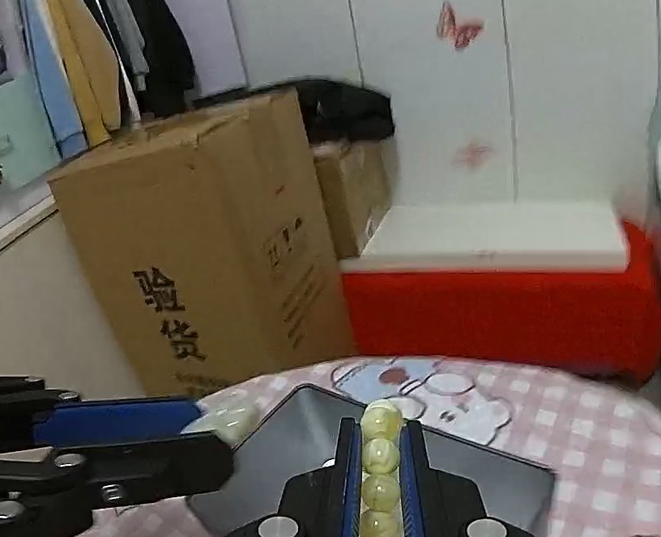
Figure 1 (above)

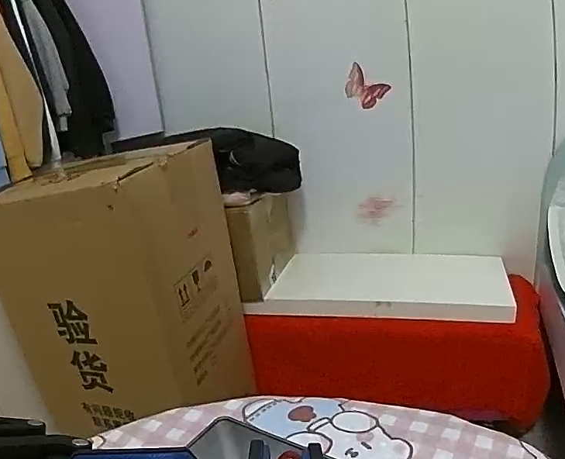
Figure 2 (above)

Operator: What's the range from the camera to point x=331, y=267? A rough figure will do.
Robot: Depth: 1346 millimetres.
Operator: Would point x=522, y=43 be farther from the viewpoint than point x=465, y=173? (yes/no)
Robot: no
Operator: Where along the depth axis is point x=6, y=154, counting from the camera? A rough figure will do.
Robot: Maybe 1004 millimetres.
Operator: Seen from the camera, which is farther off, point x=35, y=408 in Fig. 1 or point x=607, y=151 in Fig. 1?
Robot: It's point x=607, y=151 in Fig. 1.
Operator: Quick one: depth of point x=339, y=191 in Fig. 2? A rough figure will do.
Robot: 1382 millimetres.
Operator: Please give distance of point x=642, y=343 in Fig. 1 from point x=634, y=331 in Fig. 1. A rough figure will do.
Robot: 42 millimetres or so.
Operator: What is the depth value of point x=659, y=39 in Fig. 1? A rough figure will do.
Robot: 938 millimetres, roughly.
